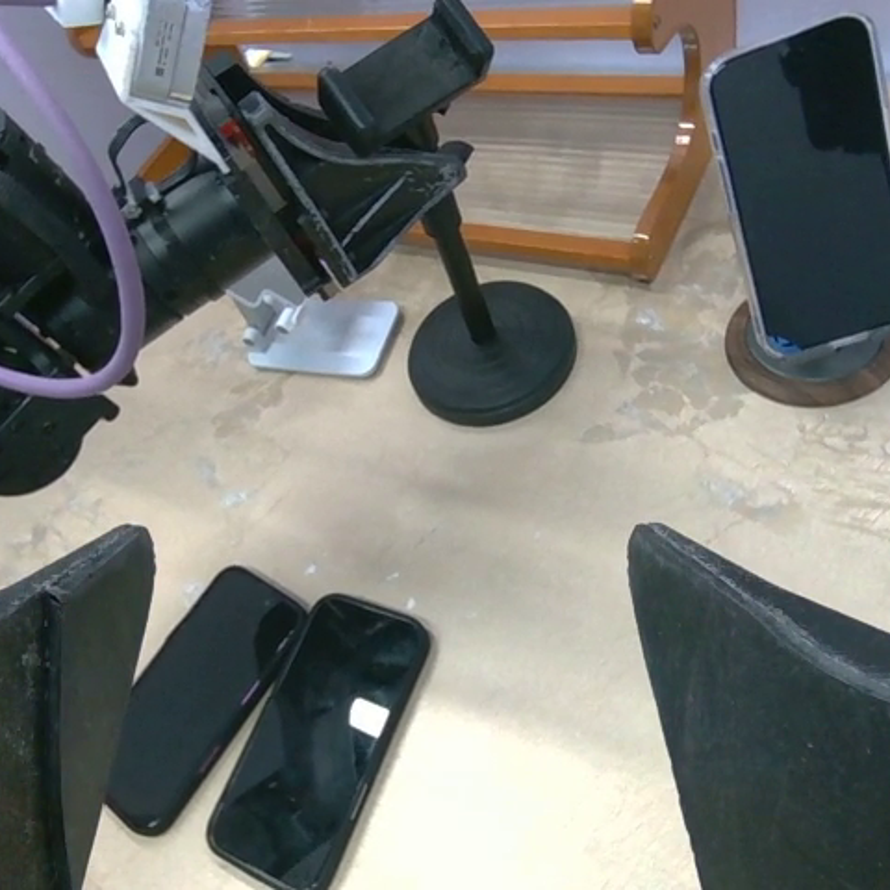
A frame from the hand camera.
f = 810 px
Prompt: Are the fingertips left or right of the glossy phone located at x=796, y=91 from this viewpoint?
Options: left | right
Response: left

Prompt: If the camera-carrying gripper advances 40 centimetres, do the fingertips travel past the point even with the glossy phone?
Options: No | Yes
Response: Yes

